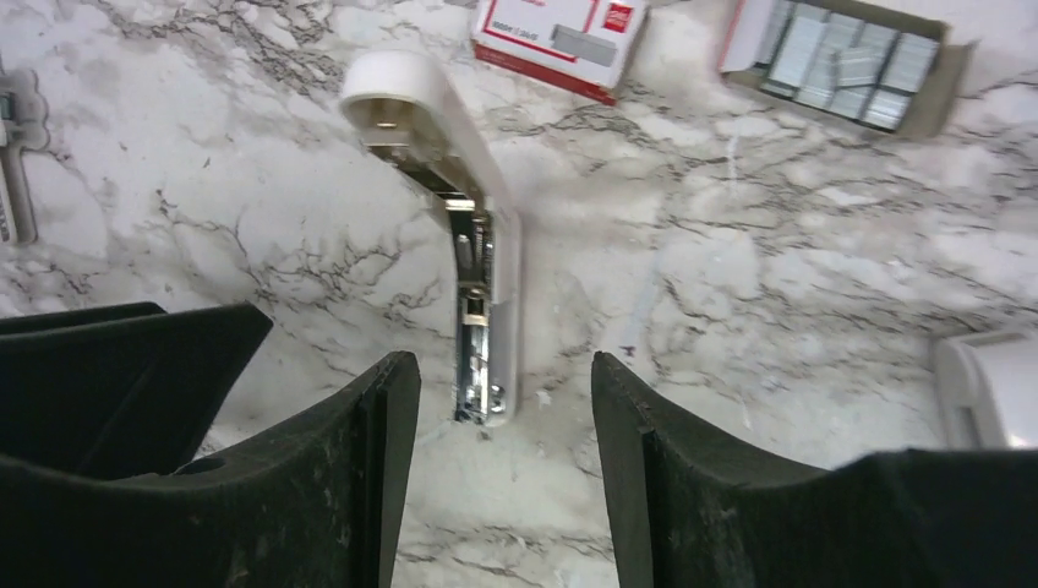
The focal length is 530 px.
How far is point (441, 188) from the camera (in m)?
0.187
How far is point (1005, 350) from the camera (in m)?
0.189
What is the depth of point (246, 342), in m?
0.182
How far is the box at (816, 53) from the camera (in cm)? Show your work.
Real size ≈ 8.9 cm
Edge pixels: (728, 31), (957, 89)
Apparent size = √((957 − 728)² + (89 − 31)²) = 236 px
Distance = focal length × real size ÷ apparent size = 530 × 8.9 ÷ 236 = 20.0 cm
